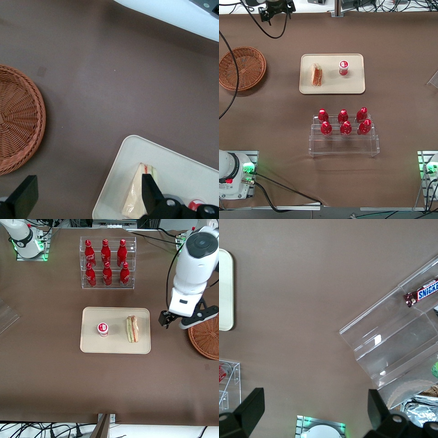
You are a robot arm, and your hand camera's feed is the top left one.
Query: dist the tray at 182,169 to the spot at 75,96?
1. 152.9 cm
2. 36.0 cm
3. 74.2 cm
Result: 2.
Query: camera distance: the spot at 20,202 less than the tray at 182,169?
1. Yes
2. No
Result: 1.
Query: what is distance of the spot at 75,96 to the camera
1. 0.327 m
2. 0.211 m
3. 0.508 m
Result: 3.
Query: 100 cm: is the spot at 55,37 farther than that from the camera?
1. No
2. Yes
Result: 1.
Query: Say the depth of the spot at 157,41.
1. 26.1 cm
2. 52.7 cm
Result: 2.
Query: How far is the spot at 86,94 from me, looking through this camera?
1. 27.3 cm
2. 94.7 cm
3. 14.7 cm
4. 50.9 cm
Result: 4.
